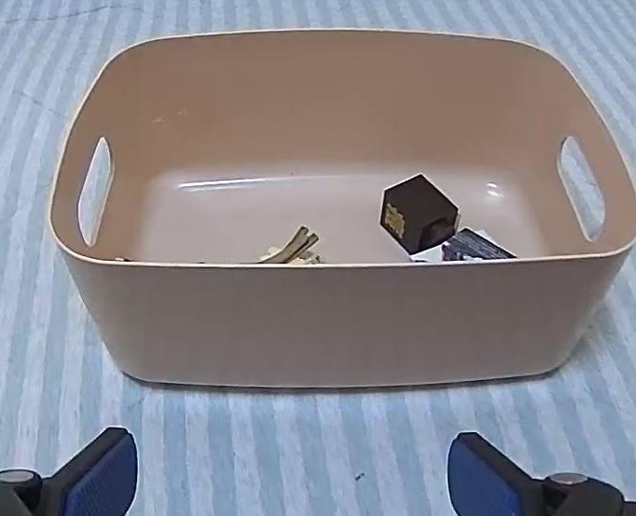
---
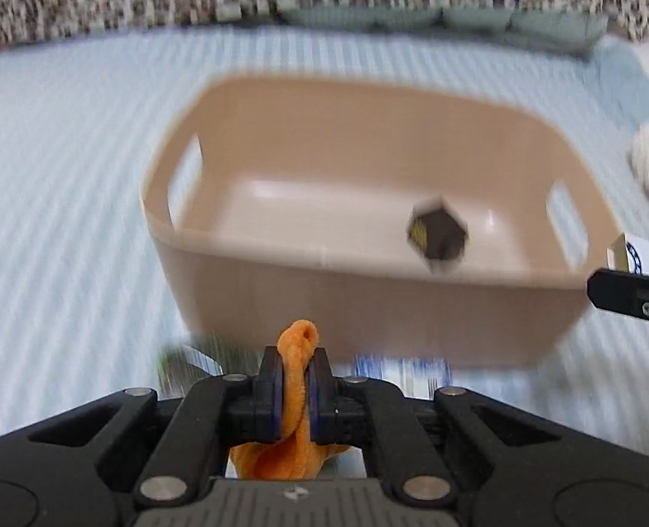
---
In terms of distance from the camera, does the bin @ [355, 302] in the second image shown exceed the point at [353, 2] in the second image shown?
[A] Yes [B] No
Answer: [B]
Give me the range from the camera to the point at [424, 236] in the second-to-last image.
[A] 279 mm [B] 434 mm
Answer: [B]
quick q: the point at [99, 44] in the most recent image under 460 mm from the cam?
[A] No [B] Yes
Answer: [A]
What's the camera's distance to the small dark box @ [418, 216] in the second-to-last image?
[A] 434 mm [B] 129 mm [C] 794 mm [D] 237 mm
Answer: [A]
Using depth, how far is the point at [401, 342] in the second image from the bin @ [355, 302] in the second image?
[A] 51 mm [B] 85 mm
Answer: [A]
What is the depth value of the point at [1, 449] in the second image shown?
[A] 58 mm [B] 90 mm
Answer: [A]
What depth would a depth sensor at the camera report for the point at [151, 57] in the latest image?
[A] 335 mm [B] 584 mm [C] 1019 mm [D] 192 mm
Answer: [B]
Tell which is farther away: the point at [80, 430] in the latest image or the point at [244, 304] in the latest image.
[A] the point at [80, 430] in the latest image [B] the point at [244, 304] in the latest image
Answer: [B]
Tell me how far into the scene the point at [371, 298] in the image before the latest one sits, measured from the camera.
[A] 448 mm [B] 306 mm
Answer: [B]
